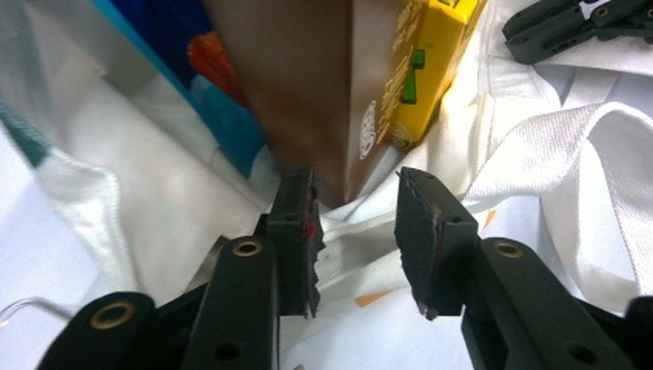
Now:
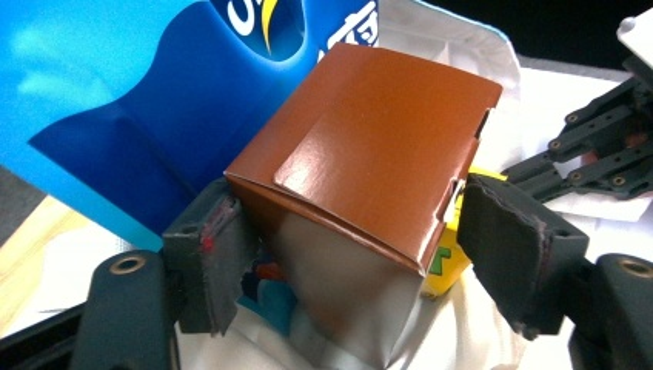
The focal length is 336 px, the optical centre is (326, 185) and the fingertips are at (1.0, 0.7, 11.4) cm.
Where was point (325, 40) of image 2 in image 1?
out of view
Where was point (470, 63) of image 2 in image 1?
out of view
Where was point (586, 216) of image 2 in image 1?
[605, 70]
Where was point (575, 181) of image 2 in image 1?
[599, 19]
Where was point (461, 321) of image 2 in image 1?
[432, 157]
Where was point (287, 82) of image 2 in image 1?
out of view
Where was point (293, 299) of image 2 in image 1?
[259, 140]
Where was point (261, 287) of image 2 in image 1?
[199, 84]
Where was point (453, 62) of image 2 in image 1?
out of view
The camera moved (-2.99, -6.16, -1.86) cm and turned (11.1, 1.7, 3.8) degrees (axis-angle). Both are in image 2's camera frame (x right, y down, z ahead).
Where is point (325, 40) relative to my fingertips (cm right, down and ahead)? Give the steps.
Match in image 1: out of view, so can't triangulate
Estimated depth ≈ 14.4 cm
Right of the camera = (x - centre x) · depth / focal length = (325 - 326) · 14.4 / 336 = 0.0 cm
Down from the camera = (y - centre y) · depth / focal length = (40 - 185) · 14.4 / 336 = -6.2 cm
Offset = (right, down, depth) - fingertips = (0.0, -6.2, 14.4) - (1.0, 0.7, 11.4) = (-1.0, -6.9, 3.0) cm
Between the fingers? no
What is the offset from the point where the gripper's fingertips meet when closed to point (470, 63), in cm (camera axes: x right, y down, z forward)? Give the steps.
Match in image 1: out of view, so can't triangulate
Estimated depth ≈ 24.5 cm
Right of the camera = (x - centre x) · depth / focal length = (470 - 326) · 24.5 / 336 = 10.5 cm
Down from the camera = (y - centre y) · depth / focal length = (63 - 185) · 24.5 / 336 = -8.9 cm
Offset = (right, down, depth) - fingertips = (10.5, -8.9, 24.5) - (1.0, 0.7, 11.4) = (9.5, -9.6, 13.1) cm
Between the fingers? no
